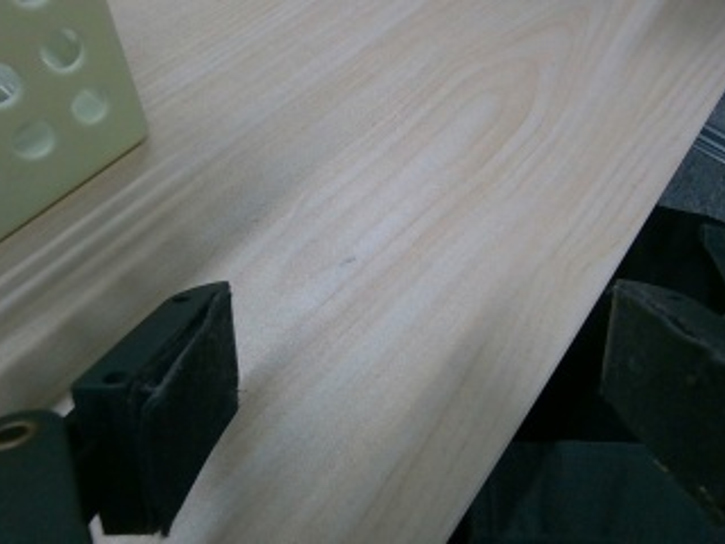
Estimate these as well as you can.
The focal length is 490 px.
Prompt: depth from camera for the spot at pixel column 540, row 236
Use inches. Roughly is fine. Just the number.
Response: 5

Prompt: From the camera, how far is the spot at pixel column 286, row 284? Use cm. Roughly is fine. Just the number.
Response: 13

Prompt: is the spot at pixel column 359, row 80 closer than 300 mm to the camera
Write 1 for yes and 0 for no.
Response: 1

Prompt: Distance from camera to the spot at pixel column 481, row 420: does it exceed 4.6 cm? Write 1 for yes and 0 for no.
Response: 1

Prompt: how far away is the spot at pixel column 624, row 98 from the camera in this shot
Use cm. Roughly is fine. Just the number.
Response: 17

